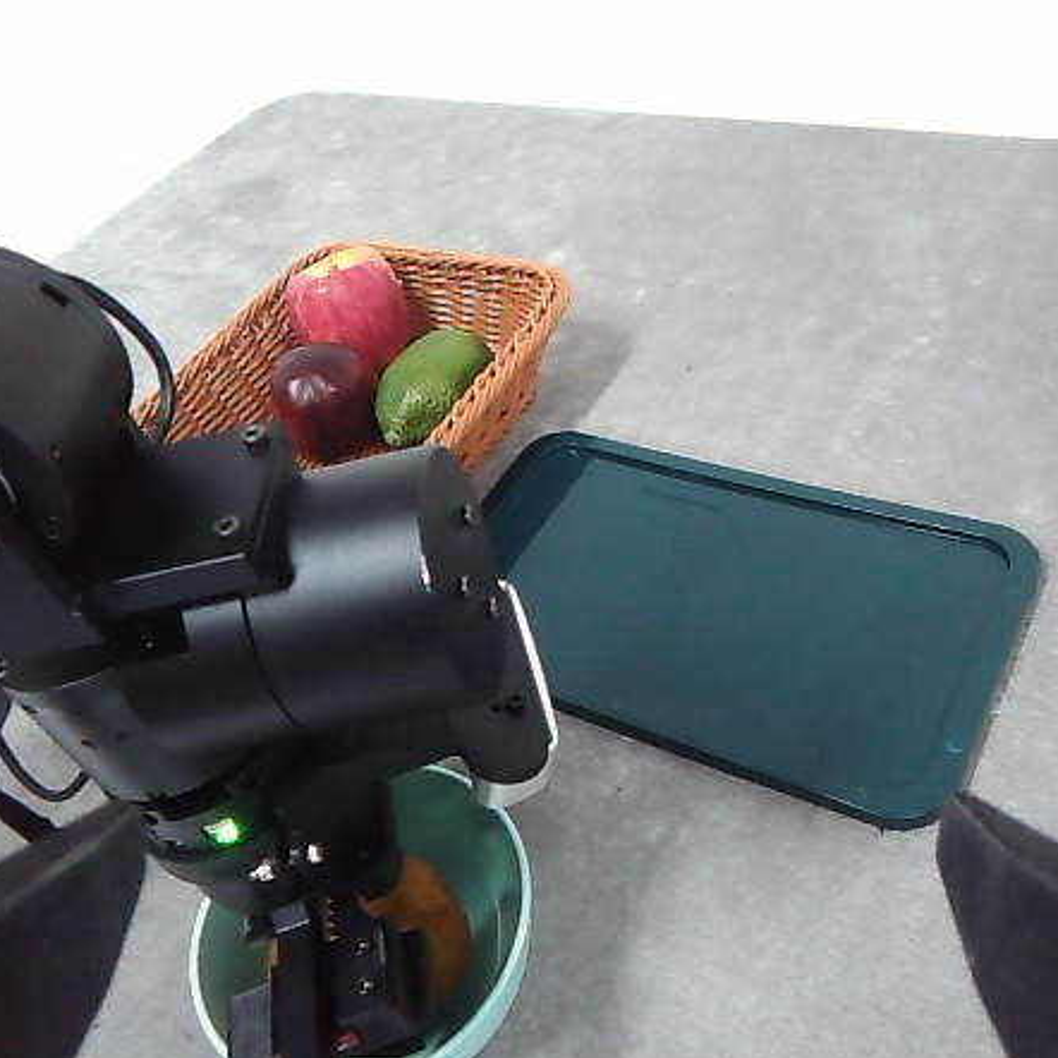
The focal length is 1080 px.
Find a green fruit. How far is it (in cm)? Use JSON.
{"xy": [429, 381], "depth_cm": 56.8}
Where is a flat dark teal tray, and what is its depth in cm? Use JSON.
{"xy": [762, 618], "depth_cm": 48.4}
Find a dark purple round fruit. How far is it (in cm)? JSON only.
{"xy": [324, 391], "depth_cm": 57.5}
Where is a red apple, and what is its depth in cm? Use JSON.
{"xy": [357, 298], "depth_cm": 61.0}
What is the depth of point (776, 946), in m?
0.388
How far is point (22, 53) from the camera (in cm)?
92.1
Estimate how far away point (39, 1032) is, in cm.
10.2
